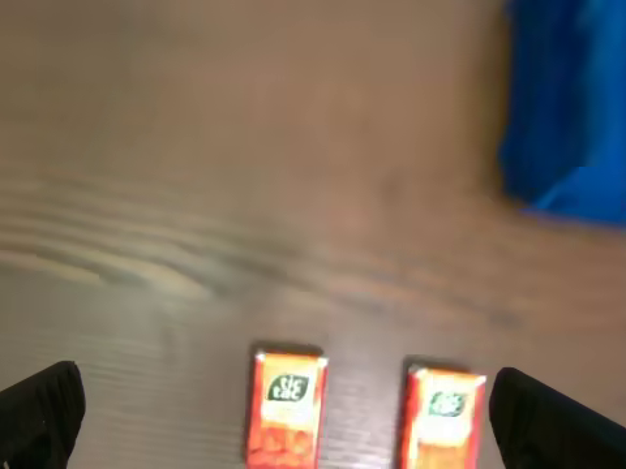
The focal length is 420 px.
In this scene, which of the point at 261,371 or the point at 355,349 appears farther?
the point at 355,349

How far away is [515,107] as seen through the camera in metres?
0.278

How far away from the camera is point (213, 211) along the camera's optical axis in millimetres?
247

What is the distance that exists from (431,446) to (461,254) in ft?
0.364

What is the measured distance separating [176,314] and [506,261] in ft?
0.661

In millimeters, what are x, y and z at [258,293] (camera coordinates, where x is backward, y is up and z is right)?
(-244, -35, -32)

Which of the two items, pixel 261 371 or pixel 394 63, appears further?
pixel 394 63

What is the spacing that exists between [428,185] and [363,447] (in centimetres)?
15.9

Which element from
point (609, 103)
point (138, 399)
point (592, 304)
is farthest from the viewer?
point (592, 304)

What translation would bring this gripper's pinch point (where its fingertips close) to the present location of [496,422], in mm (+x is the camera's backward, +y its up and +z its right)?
(3, -4, 47)

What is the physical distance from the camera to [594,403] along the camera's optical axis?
264 mm

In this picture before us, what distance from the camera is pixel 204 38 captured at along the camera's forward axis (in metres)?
0.263

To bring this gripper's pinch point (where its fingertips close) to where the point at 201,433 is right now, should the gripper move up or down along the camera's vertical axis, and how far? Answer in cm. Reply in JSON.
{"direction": "down", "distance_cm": 7.4}

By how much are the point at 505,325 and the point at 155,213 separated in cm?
21.9

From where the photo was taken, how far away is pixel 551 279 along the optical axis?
0.272 m

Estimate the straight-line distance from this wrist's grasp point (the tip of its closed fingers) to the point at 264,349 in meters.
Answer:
0.148

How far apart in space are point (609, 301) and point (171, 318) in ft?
0.876

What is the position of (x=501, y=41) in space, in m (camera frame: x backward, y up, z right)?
(-0.294, 0.130, 0.126)

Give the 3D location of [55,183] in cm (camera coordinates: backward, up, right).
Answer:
(-23.6, 3.0, -15.1)

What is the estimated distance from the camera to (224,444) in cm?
22.9

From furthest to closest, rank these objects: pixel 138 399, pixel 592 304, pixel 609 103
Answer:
1. pixel 592 304
2. pixel 609 103
3. pixel 138 399

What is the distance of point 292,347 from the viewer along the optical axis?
0.242 m

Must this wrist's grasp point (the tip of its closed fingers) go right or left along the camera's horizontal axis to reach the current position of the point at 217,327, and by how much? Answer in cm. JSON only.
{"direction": "left", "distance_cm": 4.7}

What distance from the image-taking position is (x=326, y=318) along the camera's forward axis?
0.813 feet

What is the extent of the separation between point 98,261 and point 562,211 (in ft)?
0.886

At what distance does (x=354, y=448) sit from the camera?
0.784 feet

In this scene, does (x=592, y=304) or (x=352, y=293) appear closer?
(x=352, y=293)
